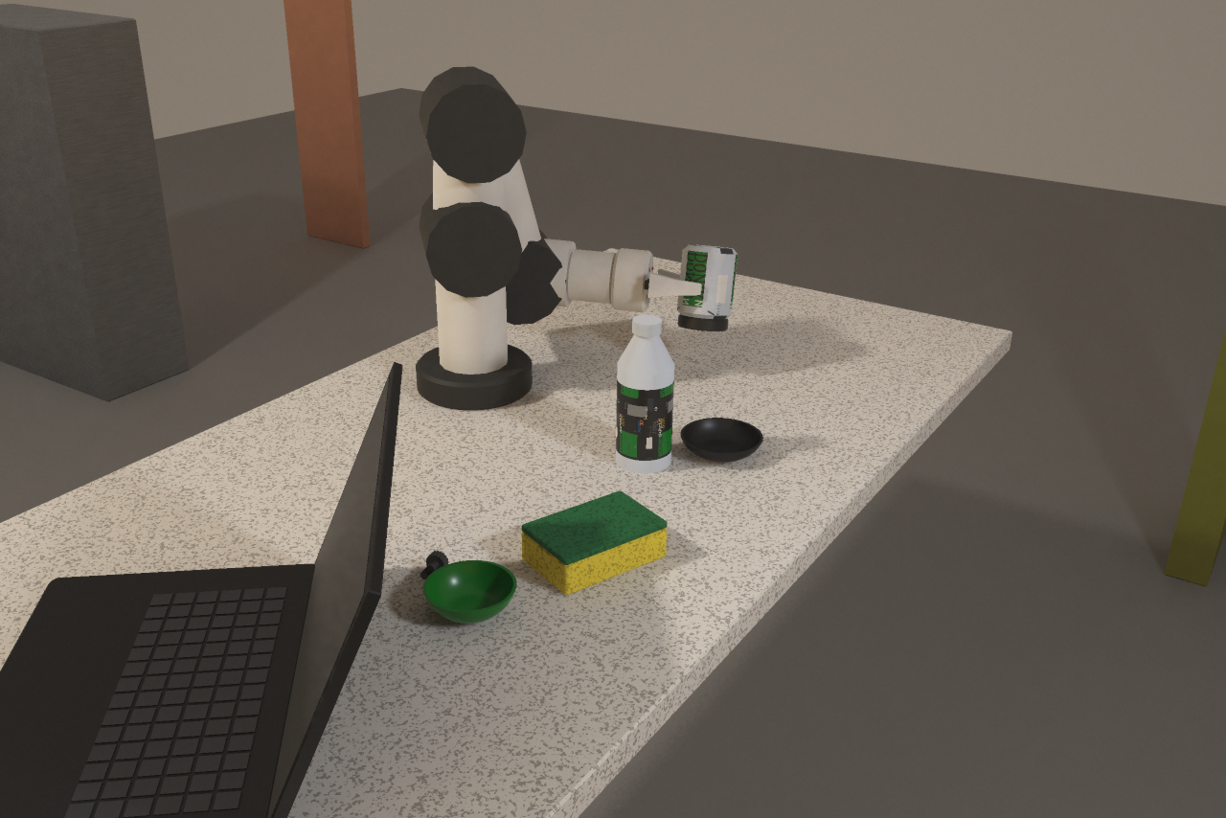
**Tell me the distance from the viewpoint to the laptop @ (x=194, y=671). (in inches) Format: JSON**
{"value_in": 36}

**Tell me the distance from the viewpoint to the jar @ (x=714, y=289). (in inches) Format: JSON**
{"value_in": 56}

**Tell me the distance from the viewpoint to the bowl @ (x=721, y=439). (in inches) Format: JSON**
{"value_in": 51}

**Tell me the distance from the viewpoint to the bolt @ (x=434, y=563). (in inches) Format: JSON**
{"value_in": 41}

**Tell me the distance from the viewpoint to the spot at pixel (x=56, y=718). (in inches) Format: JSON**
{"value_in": 34}

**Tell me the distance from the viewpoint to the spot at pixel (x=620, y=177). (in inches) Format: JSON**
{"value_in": 204}

